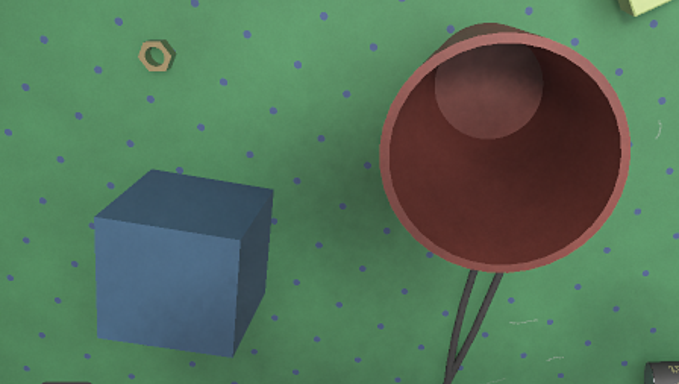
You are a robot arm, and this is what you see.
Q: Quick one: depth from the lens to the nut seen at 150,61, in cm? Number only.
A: 33.3
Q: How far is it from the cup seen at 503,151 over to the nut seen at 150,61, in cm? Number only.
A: 16.3
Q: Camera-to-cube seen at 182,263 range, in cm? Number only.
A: 30.5
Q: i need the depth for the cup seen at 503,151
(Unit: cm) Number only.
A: 30.6
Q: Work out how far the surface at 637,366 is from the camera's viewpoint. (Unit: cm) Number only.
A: 35.7
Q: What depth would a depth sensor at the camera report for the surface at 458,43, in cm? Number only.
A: 20.4
